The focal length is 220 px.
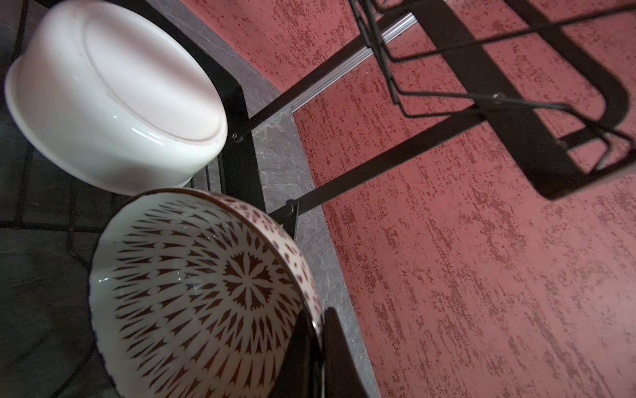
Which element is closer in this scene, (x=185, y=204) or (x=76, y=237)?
(x=185, y=204)

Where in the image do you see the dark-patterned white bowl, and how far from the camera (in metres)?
(206,293), 0.132 metres

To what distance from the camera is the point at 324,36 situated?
0.50 metres

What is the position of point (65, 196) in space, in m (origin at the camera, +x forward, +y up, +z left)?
(0.138, -0.002, 0.154)

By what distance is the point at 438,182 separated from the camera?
1.465 feet

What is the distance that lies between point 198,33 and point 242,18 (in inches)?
4.35

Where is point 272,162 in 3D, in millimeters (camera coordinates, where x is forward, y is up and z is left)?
(379, 50, 70)

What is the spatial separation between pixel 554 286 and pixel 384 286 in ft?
0.86

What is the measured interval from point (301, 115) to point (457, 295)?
0.53 m

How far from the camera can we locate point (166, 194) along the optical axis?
0.294 feet

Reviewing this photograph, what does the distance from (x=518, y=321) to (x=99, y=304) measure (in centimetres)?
53.1

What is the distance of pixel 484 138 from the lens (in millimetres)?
420

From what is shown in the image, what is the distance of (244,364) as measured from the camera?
0.400 ft

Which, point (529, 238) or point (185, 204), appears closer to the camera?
point (185, 204)

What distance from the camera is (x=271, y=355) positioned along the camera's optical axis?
120 millimetres

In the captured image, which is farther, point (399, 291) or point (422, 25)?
point (399, 291)

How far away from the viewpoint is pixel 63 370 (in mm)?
113

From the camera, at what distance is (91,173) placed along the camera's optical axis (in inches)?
4.98
